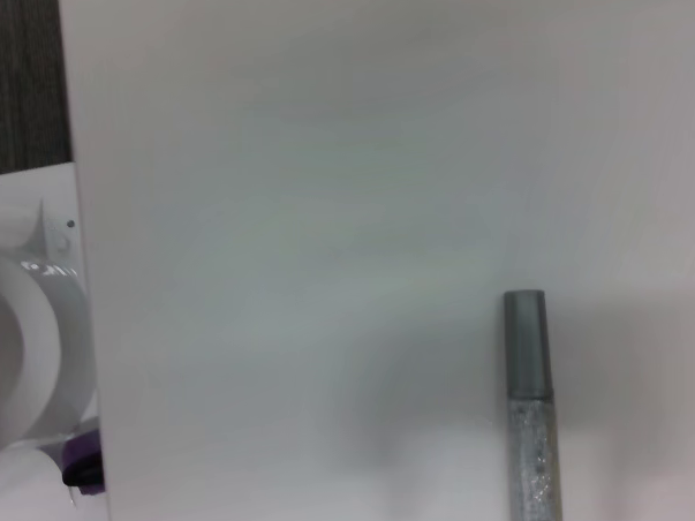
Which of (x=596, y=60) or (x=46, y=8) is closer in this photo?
(x=596, y=60)

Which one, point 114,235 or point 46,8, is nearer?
point 114,235

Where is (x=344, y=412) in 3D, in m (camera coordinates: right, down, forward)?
(-0.001, 0.047, 0.218)

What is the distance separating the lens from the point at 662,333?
217mm

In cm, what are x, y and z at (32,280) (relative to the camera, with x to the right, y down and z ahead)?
(-30.2, 1.9, 68.3)

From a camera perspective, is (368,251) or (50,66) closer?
(368,251)

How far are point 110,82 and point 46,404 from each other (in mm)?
505

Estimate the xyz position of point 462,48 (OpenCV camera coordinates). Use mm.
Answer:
(38, -70, 233)

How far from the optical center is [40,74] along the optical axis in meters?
1.107

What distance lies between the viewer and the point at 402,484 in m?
0.215

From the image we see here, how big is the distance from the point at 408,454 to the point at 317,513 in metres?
0.033

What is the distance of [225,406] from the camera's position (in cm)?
22.0

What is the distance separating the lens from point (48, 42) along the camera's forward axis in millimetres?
1113

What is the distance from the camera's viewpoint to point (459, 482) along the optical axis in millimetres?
214

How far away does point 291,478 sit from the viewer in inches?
8.51

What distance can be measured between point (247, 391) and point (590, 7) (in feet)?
0.554

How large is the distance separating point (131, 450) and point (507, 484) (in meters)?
0.116

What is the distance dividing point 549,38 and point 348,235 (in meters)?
0.094

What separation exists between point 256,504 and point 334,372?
46mm

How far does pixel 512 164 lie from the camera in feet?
0.743

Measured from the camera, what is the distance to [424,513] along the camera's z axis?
213 mm
